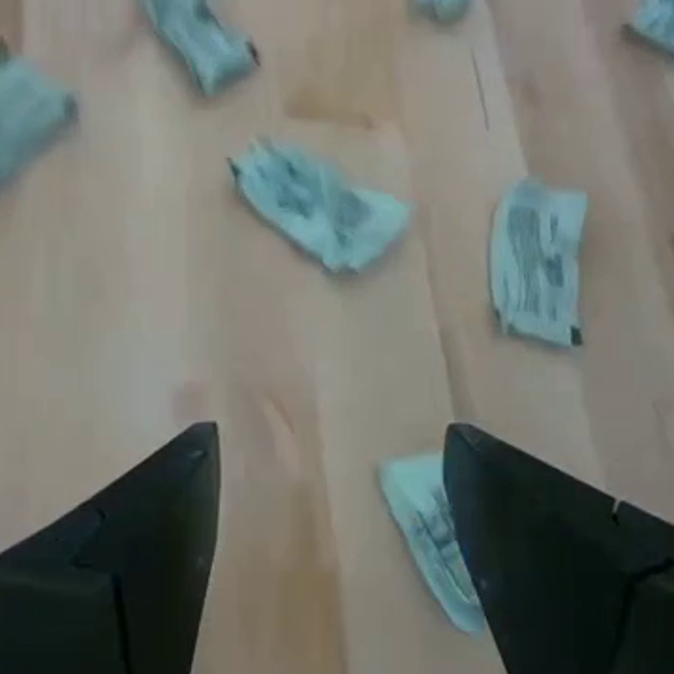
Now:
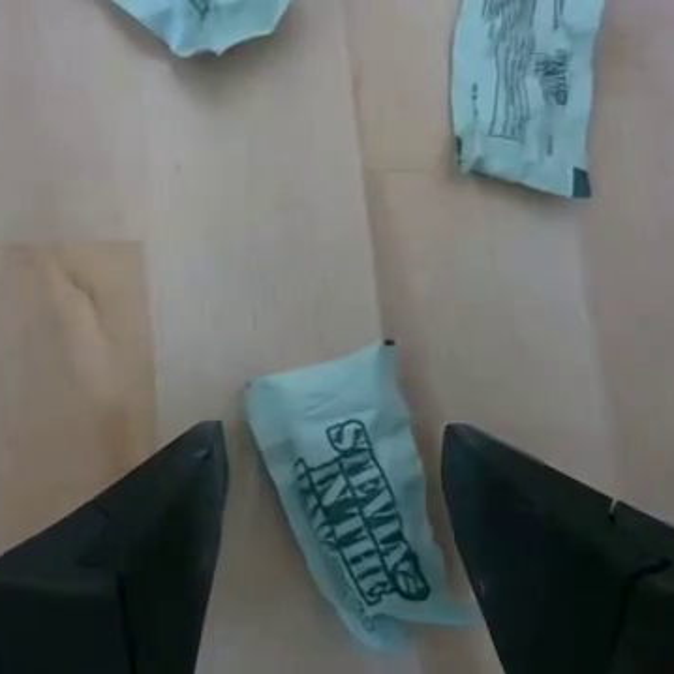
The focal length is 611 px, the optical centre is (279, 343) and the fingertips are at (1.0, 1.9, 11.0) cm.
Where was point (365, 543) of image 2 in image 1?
[459, 559]
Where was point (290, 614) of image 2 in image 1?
[413, 609]
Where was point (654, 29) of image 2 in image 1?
[615, 234]
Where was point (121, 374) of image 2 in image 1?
[305, 463]
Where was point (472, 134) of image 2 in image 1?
[505, 308]
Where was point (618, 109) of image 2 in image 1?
[597, 287]
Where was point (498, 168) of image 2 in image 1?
[524, 330]
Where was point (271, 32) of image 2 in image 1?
[384, 253]
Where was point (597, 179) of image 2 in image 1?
[586, 333]
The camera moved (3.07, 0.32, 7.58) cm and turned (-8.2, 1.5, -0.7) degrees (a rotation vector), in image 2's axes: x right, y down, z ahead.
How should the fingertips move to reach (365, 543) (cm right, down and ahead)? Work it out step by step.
Match in image 1: (459, 559)
Lens distortion: small
With the camera's turn undone = (459, 559) rotated by (8.2, -1.5, 0.7) degrees = (433, 466)
Disparity in y = 466 - 543 = -77 px
Pixels from centre = 466 - 343 = 123 px
Depth = (focal length * move down - pixels from centre * move ahead) / disparity = (611 * 0.32 - 123 * 7.58) / (-77) = (195.52 - 932.34) / (-77) = -736.82 / (-77) = 9.6 cm
Right of the camera = (x - centre x) * depth / focal length = (365 - 279) * 9.6 / 611 = 1.4 cm
Down from the camera = (y - centre y) * depth / focal length = (543 - 343) * 9.6 / 611 = 3.1 cm
From the fingertips = (right, down, depth) - fingertips = (1.4, 3.1, 9.6) - (1.0, 1.9, 11.0) = (0.4, 1.2, -1.4) cm
Between the fingers? yes
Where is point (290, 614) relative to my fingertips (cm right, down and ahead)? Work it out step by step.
Match in image 1: (413, 609)
Lens distortion: small
With the camera's turn undone = (413, 609) rotated by (8.2, -1.5, 0.7) degrees = (388, 511)
Disparity in y = 511 - 614 = -103 px
Pixels from centre = 511 - 343 = 168 px
Depth = (focal length * move down - pixels from centre * move ahead) / disparity = (611 * 0.32 - 168 * 7.58) / (-103) = (195.52 - 1273.44) / (-103) = -1077.92 / (-103) = 10.5 cm
Right of the camera = (x - centre x) * depth / focal length = (290 - 279) * 10.5 / 611 = 0.2 cm
Down from the camera = (y - centre y) * depth / focal length = (614 - 343) * 10.5 / 611 = 4.7 cm
From the fingertips = (right, down, depth) - fingertips = (0.2, 4.7, 10.5) - (1.0, 1.9, 11.0) = (-0.8, 2.8, -0.5) cm
Between the fingers? no
